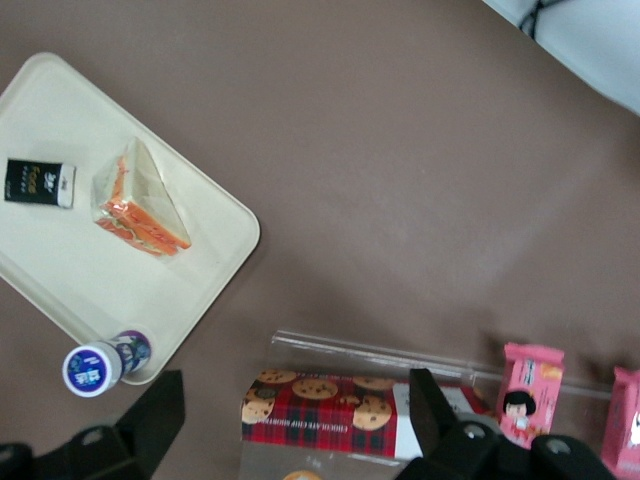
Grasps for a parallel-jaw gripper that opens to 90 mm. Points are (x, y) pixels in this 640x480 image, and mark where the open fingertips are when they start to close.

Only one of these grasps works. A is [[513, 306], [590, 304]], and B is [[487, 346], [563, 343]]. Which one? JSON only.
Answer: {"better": "B", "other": "misses"}

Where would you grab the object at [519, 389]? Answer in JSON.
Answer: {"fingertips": [[480, 365], [562, 384]]}

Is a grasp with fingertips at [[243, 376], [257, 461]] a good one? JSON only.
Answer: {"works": false, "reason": "off_balance"}

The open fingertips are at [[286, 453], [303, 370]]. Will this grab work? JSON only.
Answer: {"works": true}

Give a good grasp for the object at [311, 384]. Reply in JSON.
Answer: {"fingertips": [[323, 454], [331, 374]]}

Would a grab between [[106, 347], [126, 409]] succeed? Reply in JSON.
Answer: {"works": false, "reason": "finger_hits_object"}

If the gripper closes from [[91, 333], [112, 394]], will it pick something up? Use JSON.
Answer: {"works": true}

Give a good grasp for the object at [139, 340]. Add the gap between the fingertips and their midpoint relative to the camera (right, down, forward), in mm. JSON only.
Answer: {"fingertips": [[92, 332], [119, 393]], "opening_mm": 76, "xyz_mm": [-247, 138, 432]}

